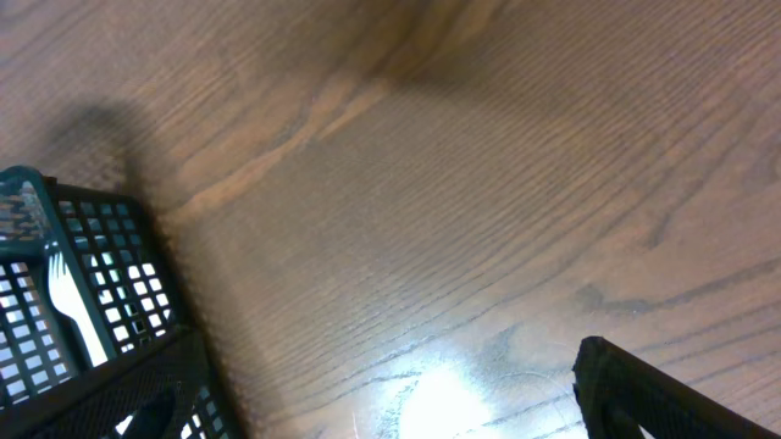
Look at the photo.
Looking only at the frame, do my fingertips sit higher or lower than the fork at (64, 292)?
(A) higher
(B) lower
(B) lower
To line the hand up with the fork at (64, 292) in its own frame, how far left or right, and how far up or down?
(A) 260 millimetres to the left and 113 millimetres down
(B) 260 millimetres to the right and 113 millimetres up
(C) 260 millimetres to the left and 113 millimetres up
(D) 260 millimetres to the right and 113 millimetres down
(A) 260 millimetres to the left and 113 millimetres down
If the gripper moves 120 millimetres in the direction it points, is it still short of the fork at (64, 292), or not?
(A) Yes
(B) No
(A) Yes
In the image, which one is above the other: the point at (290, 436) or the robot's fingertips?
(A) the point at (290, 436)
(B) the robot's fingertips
(B) the robot's fingertips
